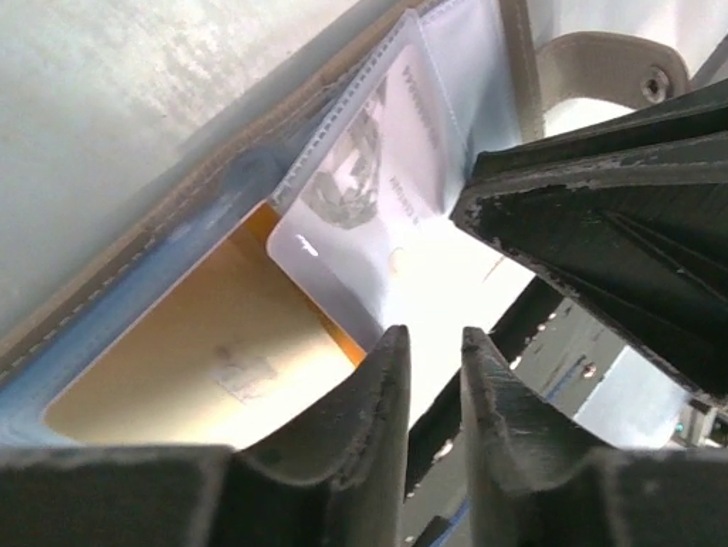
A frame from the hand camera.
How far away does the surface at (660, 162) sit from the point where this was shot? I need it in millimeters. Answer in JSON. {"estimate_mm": 122}
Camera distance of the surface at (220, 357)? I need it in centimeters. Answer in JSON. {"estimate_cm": 12.8}
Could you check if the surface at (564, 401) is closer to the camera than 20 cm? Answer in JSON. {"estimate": false}
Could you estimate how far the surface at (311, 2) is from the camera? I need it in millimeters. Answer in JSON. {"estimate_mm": 114}
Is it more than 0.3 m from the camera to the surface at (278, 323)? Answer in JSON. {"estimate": false}
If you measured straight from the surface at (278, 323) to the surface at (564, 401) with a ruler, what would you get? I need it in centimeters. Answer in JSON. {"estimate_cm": 23.1}
